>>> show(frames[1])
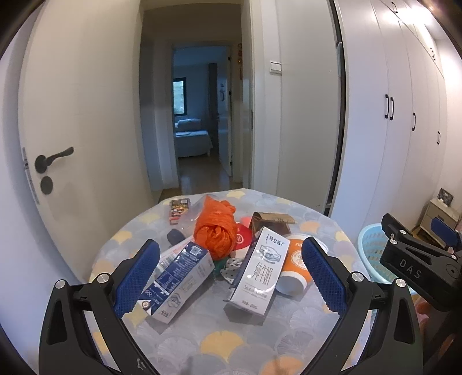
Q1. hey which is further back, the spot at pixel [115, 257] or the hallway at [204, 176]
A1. the hallway at [204, 176]

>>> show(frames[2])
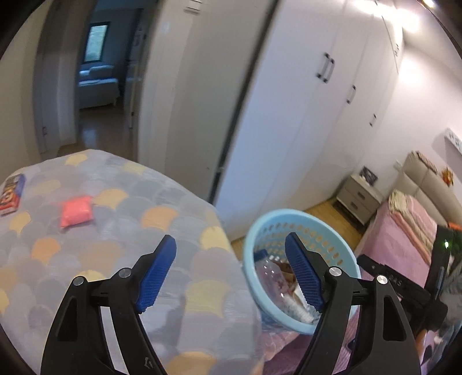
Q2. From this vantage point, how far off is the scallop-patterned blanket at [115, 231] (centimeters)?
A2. 20.1 cm

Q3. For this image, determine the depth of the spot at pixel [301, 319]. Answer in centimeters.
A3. 26.5 cm

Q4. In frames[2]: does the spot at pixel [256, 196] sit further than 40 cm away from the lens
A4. yes

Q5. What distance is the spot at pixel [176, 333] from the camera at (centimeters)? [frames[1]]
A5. 18.8 cm

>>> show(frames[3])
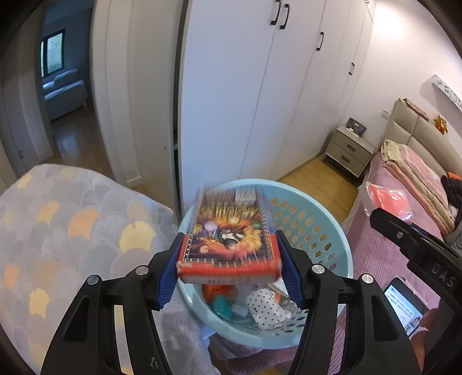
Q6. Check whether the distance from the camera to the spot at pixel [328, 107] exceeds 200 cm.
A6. no

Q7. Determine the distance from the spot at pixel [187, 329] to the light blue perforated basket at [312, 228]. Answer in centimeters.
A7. 27.4 cm

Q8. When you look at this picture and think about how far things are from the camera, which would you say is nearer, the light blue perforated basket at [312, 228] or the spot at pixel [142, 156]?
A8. the light blue perforated basket at [312, 228]

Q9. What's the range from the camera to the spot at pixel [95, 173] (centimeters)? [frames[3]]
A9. 23.2 cm

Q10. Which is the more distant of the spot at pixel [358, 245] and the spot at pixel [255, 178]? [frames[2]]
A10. the spot at pixel [358, 245]

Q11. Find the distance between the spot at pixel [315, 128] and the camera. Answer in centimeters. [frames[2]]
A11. 77.1 cm

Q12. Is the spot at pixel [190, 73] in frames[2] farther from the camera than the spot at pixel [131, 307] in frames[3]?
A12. yes

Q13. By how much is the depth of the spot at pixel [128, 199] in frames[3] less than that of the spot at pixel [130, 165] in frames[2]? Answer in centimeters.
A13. 8.4 cm

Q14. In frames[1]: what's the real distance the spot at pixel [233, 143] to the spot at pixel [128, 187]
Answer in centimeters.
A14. 178.3 cm

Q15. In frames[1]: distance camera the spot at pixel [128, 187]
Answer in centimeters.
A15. 89.0 cm

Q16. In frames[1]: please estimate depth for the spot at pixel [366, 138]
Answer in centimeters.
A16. 58.5 cm

